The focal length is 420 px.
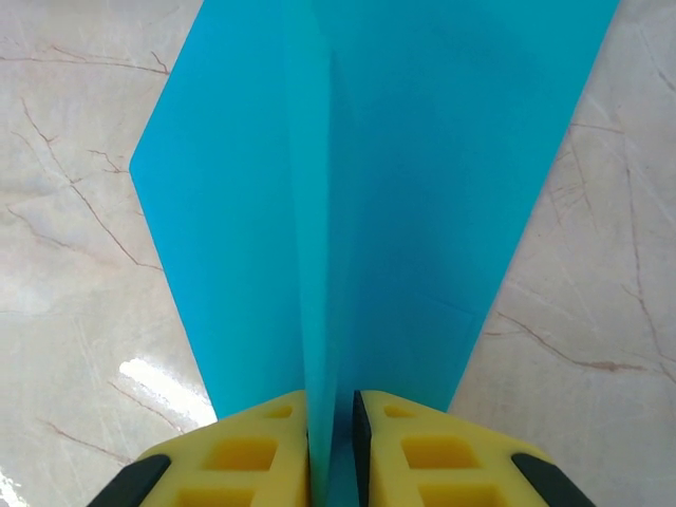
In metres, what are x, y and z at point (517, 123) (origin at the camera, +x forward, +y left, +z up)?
(0.090, -0.040, 0.029)

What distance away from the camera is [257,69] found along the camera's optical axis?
0.10 metres

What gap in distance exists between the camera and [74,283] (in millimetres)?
111

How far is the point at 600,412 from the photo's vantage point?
0.09m

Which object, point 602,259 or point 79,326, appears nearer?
point 602,259

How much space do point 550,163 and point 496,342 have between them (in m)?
0.04

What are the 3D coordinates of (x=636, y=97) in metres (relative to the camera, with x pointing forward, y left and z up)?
(0.088, -0.065, 0.034)

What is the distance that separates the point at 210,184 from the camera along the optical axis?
104 millimetres

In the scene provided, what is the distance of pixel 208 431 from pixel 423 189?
0.213 ft

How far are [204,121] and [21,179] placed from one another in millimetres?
57

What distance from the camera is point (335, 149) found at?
98 mm

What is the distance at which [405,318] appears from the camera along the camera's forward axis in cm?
9.2

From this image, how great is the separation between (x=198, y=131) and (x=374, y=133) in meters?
0.04

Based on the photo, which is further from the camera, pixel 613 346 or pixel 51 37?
pixel 51 37

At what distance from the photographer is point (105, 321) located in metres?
0.11

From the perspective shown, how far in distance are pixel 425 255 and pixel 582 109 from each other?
47 mm

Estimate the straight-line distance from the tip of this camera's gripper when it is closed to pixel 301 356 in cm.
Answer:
1.5

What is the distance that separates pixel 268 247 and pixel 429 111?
49mm

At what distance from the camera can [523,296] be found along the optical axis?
0.09 meters

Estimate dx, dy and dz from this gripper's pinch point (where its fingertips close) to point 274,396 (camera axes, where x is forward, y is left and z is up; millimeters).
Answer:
(6, 15, 1)

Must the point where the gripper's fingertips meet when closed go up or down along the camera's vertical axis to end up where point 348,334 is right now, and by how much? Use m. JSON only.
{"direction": "up", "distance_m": 0.017}

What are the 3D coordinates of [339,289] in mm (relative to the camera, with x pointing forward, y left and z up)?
(95, -1, -8)

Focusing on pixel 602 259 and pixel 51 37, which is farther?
pixel 51 37

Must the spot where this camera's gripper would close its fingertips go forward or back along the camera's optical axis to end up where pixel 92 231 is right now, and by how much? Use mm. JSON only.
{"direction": "forward", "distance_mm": 18}

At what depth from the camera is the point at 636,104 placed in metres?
0.09
